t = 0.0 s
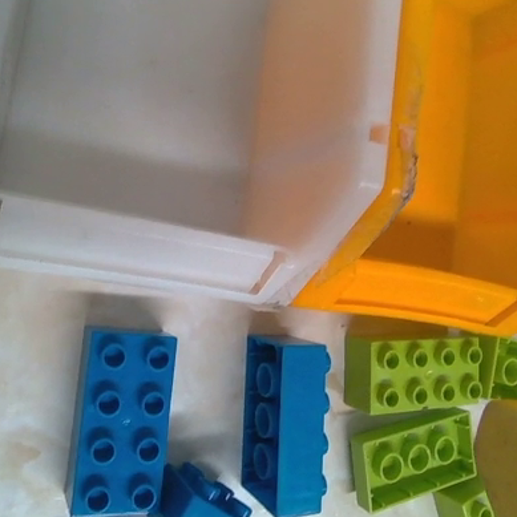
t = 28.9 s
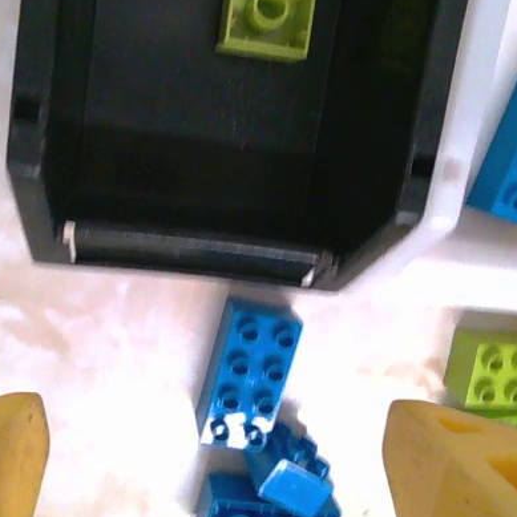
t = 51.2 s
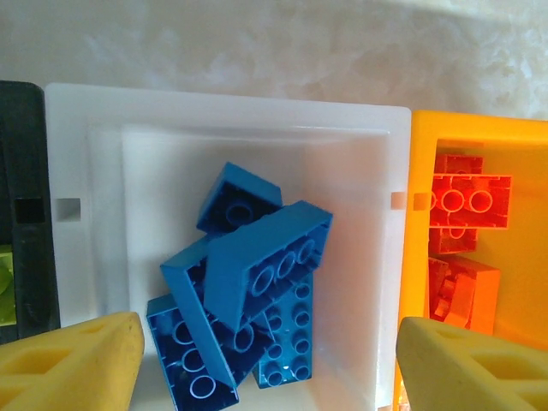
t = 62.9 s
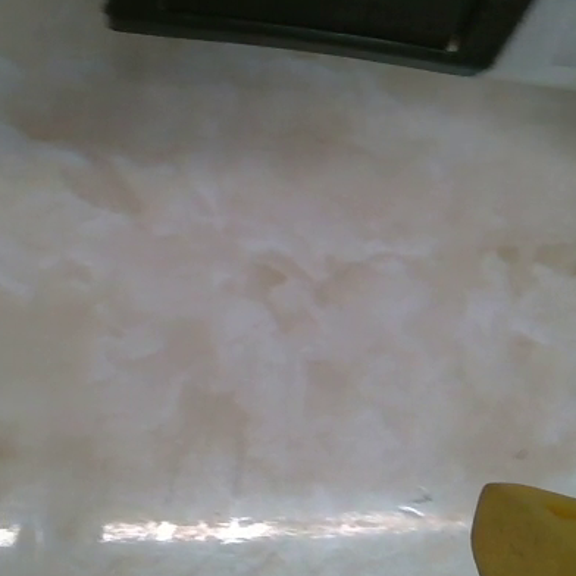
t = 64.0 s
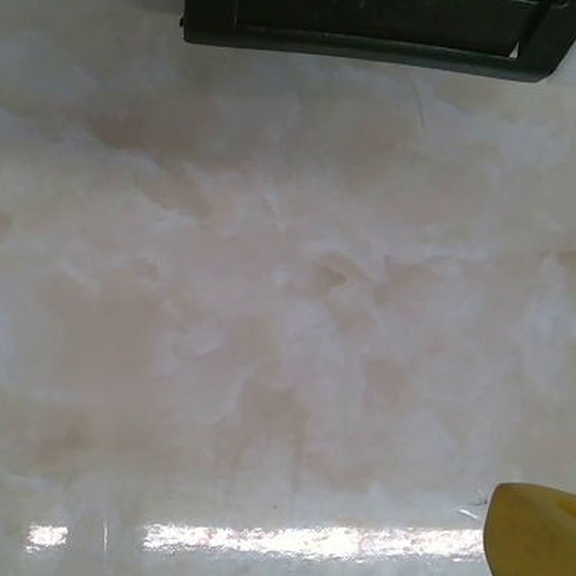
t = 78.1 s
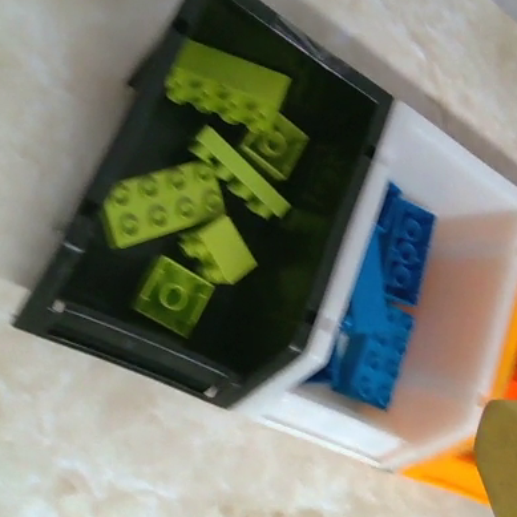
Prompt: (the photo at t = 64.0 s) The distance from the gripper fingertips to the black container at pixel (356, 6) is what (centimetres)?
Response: Around 15 cm to the black container at pixel (356, 6).

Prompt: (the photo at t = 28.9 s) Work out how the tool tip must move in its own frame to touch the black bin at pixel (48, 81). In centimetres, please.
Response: The move is 4 cm to the left, 5 cm up and 7 cm forward.

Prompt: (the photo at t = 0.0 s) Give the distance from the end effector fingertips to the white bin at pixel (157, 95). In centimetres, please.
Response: The fingertips are 15 cm from the white bin at pixel (157, 95).

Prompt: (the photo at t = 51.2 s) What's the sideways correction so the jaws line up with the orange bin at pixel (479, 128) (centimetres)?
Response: Looks like 8 cm to the right.

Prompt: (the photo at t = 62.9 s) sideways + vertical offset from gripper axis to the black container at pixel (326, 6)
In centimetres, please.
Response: It needs 3 cm to the right and 7 cm up.

